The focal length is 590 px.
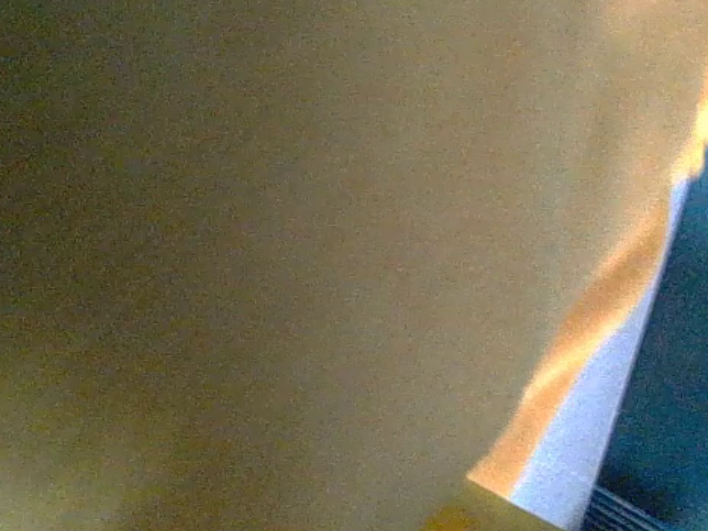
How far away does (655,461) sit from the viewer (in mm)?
531

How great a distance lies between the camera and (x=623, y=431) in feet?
1.748

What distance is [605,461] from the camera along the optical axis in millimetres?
578

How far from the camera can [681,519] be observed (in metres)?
0.560

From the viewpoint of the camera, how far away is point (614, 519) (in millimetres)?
634

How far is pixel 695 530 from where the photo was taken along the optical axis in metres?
0.556

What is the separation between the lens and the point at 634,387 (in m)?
0.488

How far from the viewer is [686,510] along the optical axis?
21.53 inches

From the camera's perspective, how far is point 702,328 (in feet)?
1.343
